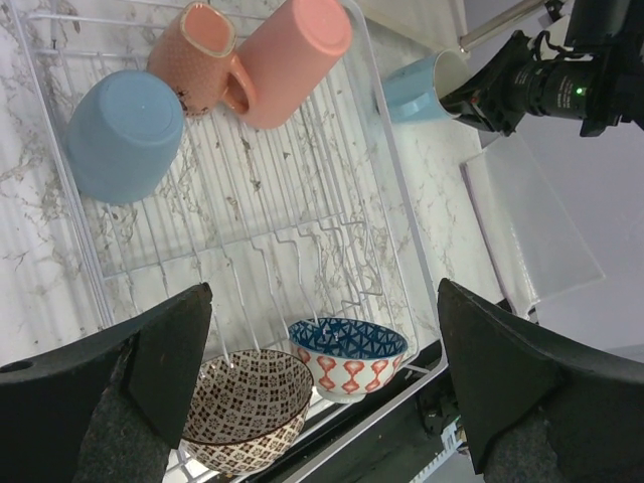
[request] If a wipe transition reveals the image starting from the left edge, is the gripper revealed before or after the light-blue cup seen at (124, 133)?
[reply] After
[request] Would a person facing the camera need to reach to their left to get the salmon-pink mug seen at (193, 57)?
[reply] No
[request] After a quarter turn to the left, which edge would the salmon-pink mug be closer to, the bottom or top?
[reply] Bottom
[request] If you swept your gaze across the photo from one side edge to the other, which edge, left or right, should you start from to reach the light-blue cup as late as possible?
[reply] Right
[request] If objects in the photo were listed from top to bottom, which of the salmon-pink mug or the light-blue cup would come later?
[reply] The light-blue cup
